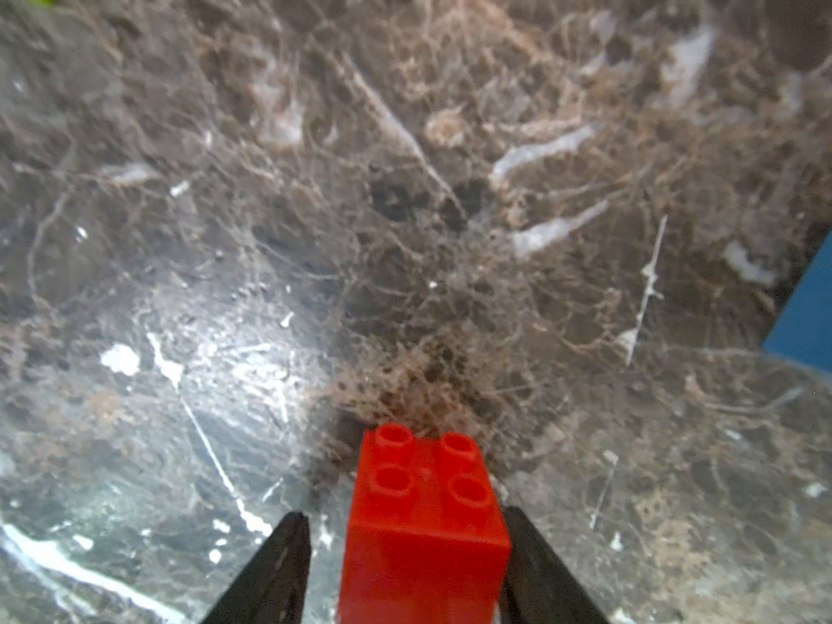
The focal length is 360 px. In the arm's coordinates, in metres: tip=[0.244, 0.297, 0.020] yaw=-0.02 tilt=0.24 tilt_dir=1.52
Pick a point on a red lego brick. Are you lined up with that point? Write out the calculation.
Red lego brick: pixel (425, 521)
Spot straight below the gripper: (405, 529)
Error right in the picture ≈ 0.004 m
Error up in the picture ≈ 0.017 m
Picture right, in the arm's axes = (cos(yaw), sin(yaw)) = (cos(-0.02), sin(-0.02)) = (1.000, -0.020)
Picture up, in the arm's axes = (-sin(yaw), cos(yaw)) = (0.020, 1.000)
Move = error right × picture right + error up × picture up = 0.004 × (1.000, -0.020) + 0.017 × (0.020, 1.000) = (0.004, 0.017) m
New position = tip + move = (0.244, 0.297) + (0.004, 0.017) = (0.248, 0.314) m
Distance to move = √(0.004² + 0.017²) = 0.017 m
Lined up (within 0.02 m)? 0.017 < 0.02, so yes
